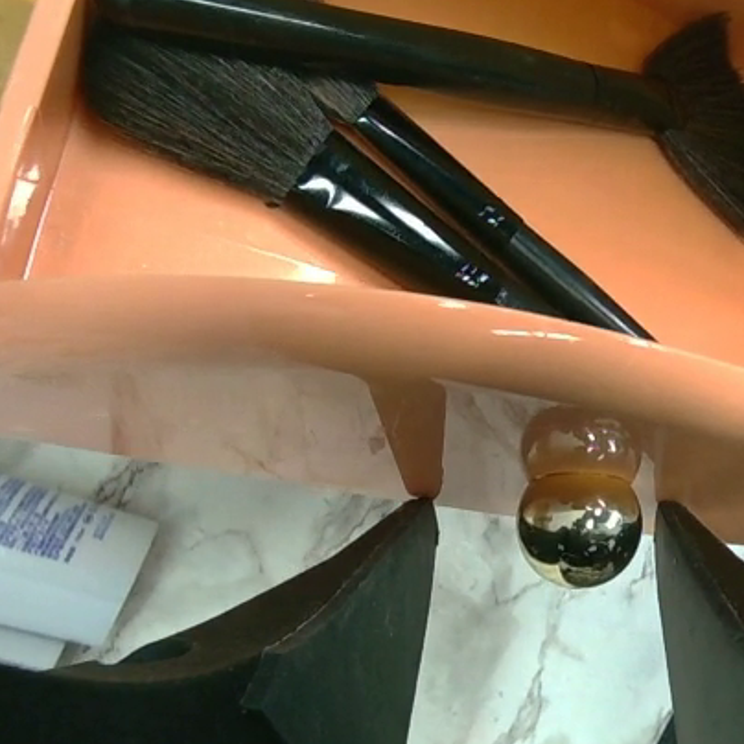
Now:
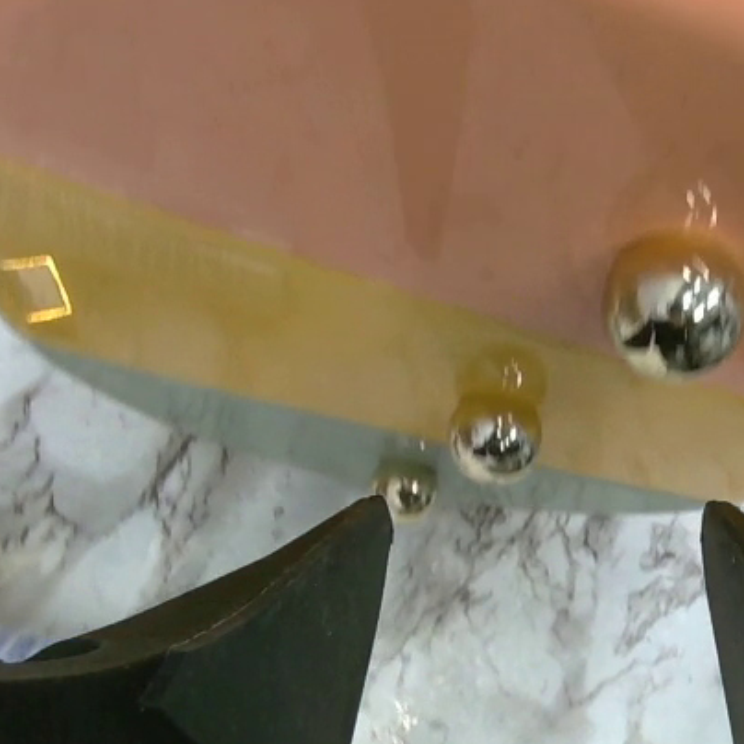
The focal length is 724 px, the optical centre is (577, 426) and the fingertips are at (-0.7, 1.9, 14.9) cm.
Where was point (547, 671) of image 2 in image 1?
[478, 571]
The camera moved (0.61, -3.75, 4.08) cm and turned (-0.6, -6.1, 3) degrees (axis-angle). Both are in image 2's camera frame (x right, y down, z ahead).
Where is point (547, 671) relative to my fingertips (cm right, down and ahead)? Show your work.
In image 1: (478, 571)
Lens distortion: small
With the camera's turn undone = (478, 571) rotated by (0.6, 6.1, -3) degrees = (563, 565)
Shift in y = 565 - 671 = -106 px
Pixels from centre = 565 - 426 = 139 px
Depth = (focal length * move down - pixels from centre * move ahead) / shift = (724 * (-3.75) - 139 * 4.08) / (-106) = (-2715 - 567.12) / (-106) = -3282.12 / (-106) = 31.0 cm
Right of the camera = (x - centre x) * depth / focal length = (547 - 577) * 31.0 / 724 = -1.3 cm
Down from the camera = (y - centre y) * depth / focal length = (671 - 426) * 31.0 / 724 = 10.5 cm
From the fingertips = (right, down, depth) - fingertips = (-1.3, 10.5, 31.0) - (-0.7, 1.9, 14.9) = (-0.6, 8.6, 16.1) cm
Would closing now pinch that exact spot? no
